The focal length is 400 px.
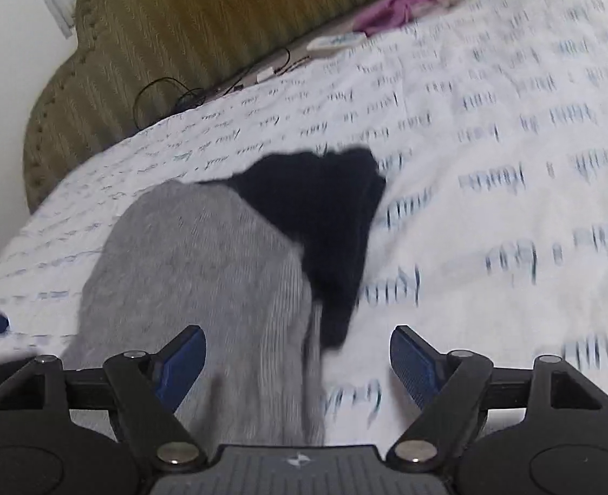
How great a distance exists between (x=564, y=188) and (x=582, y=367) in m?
0.12

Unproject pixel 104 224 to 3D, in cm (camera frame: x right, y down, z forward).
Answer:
(-27.5, -3.0, 51.2)

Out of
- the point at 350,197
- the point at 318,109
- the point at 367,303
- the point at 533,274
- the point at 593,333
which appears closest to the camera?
the point at 593,333

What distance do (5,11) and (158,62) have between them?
0.53 metres

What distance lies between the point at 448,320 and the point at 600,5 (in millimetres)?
447

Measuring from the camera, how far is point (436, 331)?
0.18 meters

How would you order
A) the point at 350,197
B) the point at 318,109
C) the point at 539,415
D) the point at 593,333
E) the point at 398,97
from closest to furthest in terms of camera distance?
1. the point at 539,415
2. the point at 593,333
3. the point at 350,197
4. the point at 398,97
5. the point at 318,109

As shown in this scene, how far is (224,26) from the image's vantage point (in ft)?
3.63

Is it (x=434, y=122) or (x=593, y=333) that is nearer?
(x=593, y=333)

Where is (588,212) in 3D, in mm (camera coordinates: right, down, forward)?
(152, -18, 177)

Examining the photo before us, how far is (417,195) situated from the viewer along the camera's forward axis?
256 millimetres

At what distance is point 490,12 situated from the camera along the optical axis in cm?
49.5

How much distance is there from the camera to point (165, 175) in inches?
21.39

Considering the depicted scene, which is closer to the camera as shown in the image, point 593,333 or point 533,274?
point 593,333

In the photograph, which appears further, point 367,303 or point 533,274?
point 367,303

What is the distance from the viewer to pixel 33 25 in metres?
0.85

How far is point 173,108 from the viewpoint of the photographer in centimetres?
110.7

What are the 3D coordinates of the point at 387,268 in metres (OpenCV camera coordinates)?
(0.046, 0.012, 0.221)

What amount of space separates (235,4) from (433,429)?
1330 mm

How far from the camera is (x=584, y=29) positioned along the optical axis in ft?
1.03

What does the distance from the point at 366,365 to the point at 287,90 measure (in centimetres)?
51.9

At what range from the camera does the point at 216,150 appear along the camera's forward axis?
0.53 m

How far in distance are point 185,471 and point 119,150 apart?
0.86 m
